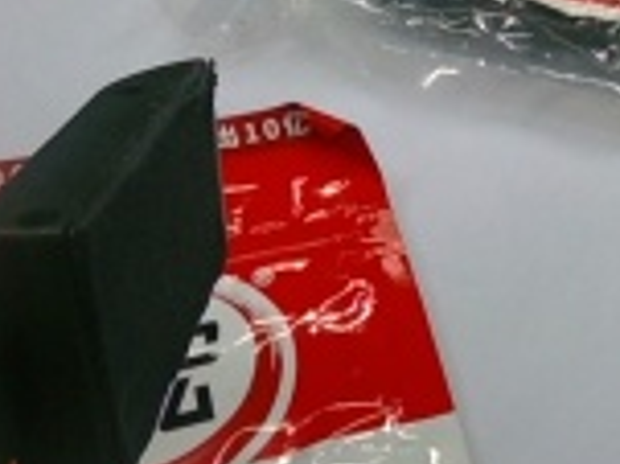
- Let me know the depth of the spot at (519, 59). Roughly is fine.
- About 0.28 m.
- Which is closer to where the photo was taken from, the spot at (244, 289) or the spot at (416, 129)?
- The spot at (244, 289).
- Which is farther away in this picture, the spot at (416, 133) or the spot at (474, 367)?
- The spot at (416, 133).
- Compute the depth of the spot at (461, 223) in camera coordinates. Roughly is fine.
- About 0.26 m.
